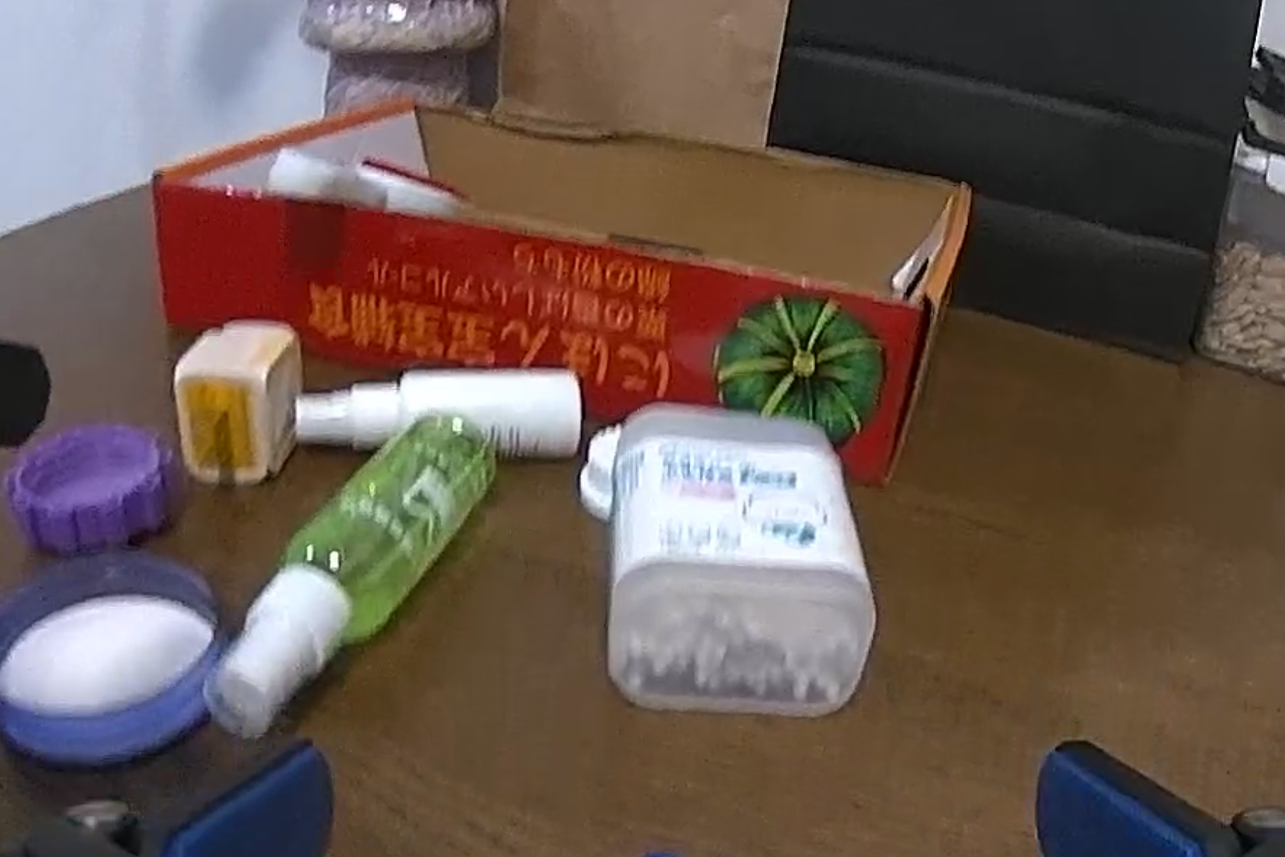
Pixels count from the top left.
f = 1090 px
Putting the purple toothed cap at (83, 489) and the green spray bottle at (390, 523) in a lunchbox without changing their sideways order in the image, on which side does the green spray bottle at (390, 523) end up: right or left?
right
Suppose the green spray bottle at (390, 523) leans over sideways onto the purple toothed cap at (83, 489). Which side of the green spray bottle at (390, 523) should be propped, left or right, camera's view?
left
